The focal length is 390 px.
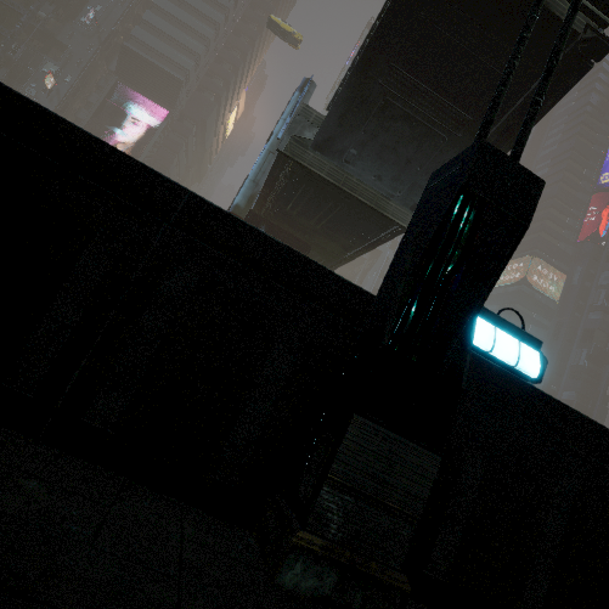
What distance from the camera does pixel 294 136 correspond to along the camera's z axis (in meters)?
12.5

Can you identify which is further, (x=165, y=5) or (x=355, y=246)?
(x=165, y=5)

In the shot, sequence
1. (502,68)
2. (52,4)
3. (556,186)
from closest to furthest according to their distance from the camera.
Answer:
1. (502,68)
2. (52,4)
3. (556,186)

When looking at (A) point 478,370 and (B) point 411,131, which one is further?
(B) point 411,131

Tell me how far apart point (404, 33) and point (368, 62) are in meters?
1.05

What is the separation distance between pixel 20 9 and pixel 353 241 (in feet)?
221

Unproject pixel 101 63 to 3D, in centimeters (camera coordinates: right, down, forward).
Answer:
(-3075, -3646, 5722)

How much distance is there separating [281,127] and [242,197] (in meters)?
4.08

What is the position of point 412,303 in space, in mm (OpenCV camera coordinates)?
(755, -13, 2785)

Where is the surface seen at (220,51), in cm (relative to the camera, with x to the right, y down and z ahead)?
(-1359, -4074, 6189)

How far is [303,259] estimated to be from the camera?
3.14 m

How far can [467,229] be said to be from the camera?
10.6ft

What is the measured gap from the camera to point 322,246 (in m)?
19.0

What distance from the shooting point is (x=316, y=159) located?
12.7 metres

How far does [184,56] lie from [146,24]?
648cm

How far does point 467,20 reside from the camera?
31.7 feet

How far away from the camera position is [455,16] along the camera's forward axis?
965 cm

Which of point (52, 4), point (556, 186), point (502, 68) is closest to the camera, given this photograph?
point (502, 68)

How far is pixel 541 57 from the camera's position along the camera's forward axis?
9.90 meters

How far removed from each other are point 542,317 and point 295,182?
3003 inches

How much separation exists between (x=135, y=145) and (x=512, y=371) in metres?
82.4

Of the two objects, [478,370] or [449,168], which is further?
[478,370]

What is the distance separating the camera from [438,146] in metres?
11.8
